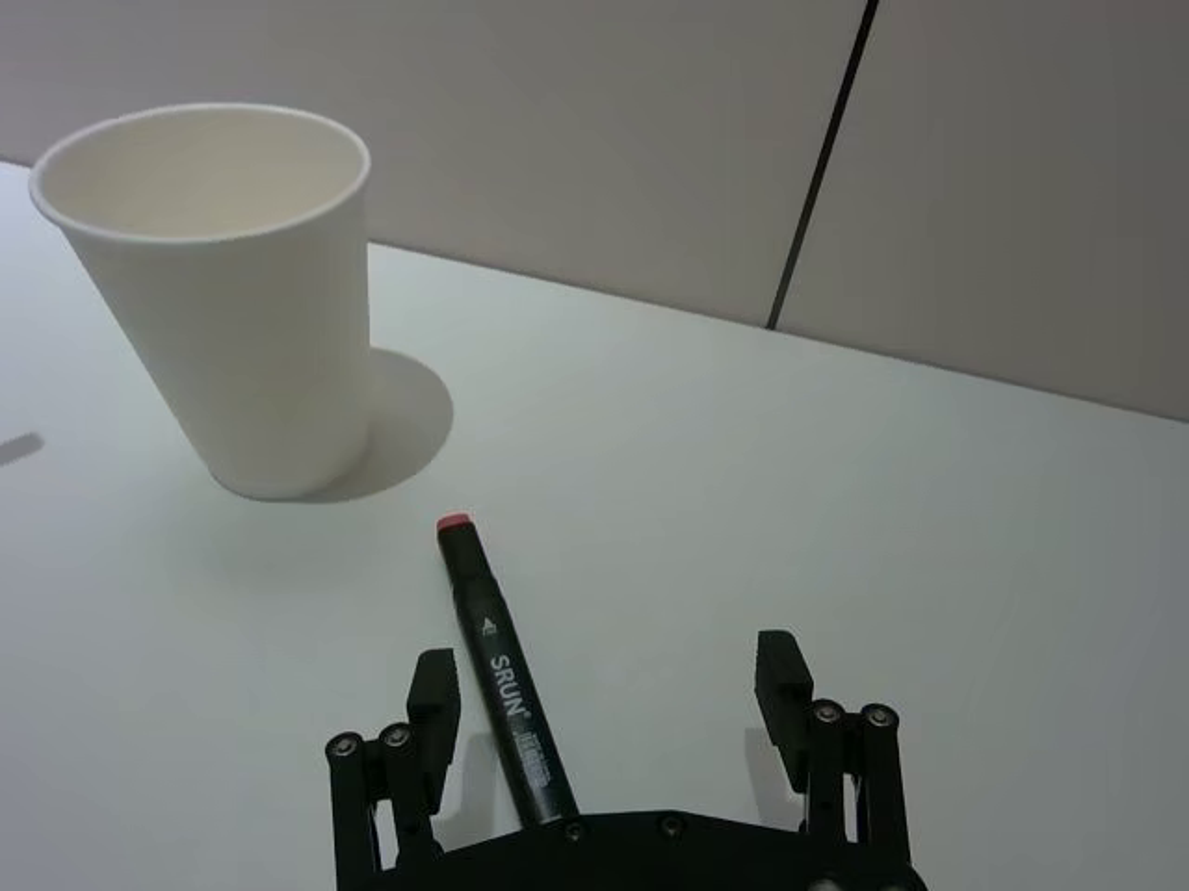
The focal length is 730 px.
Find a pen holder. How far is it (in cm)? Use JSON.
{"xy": [233, 316], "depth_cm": 21.6}
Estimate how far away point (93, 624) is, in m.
0.237
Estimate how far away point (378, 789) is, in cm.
14.1
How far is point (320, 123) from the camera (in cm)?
24.2
